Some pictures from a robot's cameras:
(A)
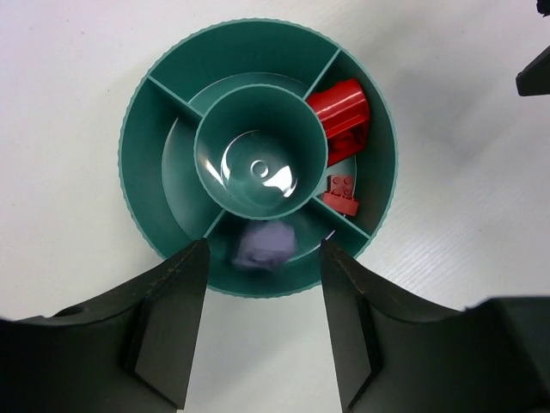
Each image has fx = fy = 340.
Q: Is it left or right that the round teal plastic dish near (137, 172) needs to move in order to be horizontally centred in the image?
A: right
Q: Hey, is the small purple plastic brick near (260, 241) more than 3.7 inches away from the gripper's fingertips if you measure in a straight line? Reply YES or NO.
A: NO
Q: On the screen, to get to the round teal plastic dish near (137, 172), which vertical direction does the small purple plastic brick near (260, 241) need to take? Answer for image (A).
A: up
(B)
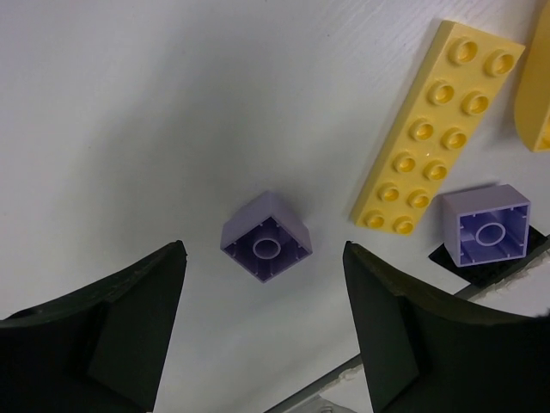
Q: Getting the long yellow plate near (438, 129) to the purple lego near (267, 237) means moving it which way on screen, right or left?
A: left
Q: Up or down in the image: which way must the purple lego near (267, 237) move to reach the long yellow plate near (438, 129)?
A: up
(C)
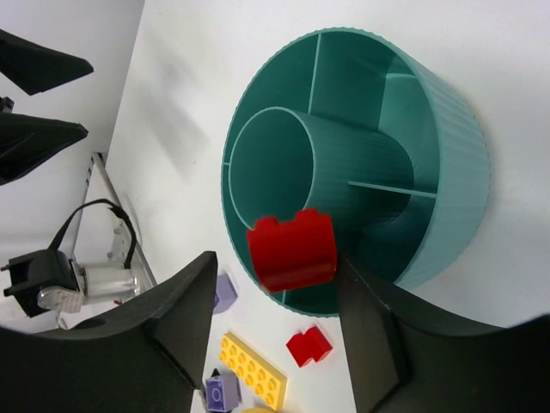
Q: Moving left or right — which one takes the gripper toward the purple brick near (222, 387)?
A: left
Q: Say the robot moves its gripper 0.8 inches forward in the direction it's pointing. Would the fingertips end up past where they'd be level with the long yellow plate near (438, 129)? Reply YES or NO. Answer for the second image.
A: NO
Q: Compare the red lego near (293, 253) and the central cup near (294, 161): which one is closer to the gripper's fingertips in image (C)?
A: the red lego
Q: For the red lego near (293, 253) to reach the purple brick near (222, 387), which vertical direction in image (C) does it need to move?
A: down
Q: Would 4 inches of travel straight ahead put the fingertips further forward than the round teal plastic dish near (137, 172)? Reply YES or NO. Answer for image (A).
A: YES
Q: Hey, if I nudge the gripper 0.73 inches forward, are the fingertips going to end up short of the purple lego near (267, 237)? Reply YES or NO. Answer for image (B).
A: NO
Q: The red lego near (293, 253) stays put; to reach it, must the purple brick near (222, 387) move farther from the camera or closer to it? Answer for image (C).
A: closer
